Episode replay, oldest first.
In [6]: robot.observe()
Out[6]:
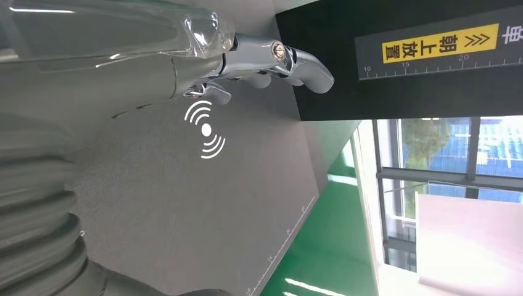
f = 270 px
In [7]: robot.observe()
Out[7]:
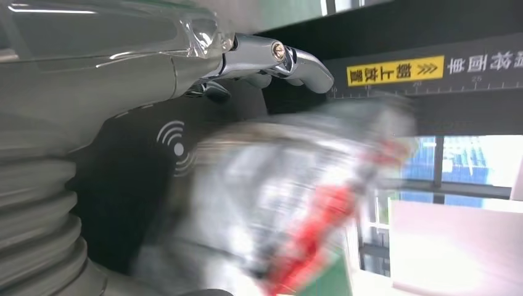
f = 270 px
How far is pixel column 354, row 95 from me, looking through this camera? 11.3in
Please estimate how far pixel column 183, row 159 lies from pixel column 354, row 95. 7.5in
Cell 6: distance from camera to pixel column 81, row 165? 5.9in
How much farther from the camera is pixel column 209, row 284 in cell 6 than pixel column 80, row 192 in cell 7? 2.9in
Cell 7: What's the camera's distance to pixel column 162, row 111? 8.7in
